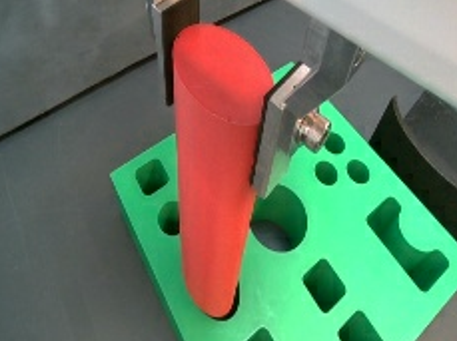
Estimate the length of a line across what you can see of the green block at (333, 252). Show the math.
True span ≈ 23.3 cm
Edges: (176, 322), (428, 211)
Span in pixels = √((428 - 176)² + (322 - 211)²) = 275 px
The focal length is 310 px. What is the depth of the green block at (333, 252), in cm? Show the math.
Distance from the camera = focal length · true span / span in pixels = 310 · 23.3 / 275 = 26.3 cm
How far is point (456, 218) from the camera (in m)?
0.288
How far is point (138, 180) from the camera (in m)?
0.301
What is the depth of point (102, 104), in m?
0.394
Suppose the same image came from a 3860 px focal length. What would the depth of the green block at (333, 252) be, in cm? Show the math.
Distance from the camera = focal length · true span / span in pixels = 3860 · 23.3 / 275 = 327.0 cm
